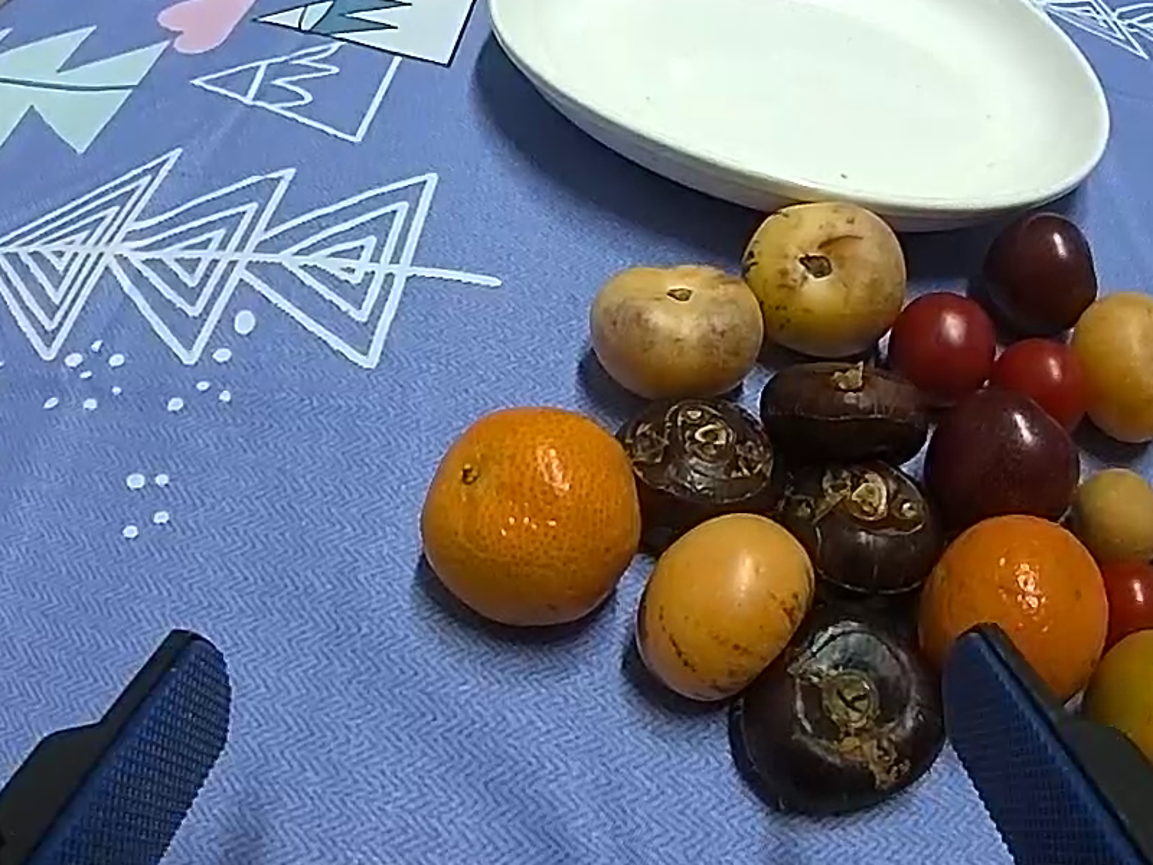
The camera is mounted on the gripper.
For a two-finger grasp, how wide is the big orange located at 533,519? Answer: My estimate is 1.8 in.
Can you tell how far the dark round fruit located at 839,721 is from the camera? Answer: About 6.4 in from the camera.
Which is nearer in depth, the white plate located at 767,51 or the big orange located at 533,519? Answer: The big orange, by the look of it.
